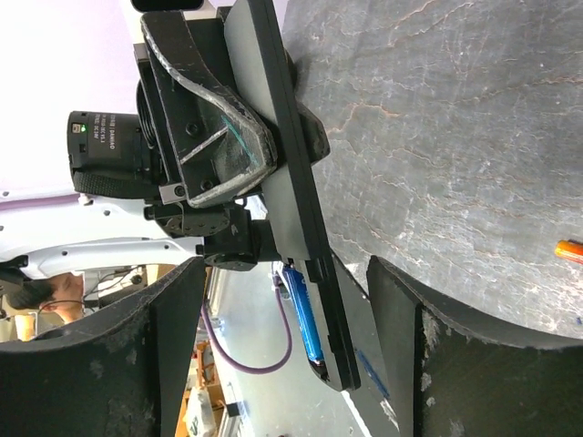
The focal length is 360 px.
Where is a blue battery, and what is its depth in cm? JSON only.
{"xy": [292, 278], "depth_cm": 14.4}
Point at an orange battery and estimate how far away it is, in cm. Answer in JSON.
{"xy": [569, 250], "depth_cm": 20.9}
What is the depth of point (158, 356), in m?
0.094
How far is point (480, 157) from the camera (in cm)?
27.1
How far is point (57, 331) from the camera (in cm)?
7.7
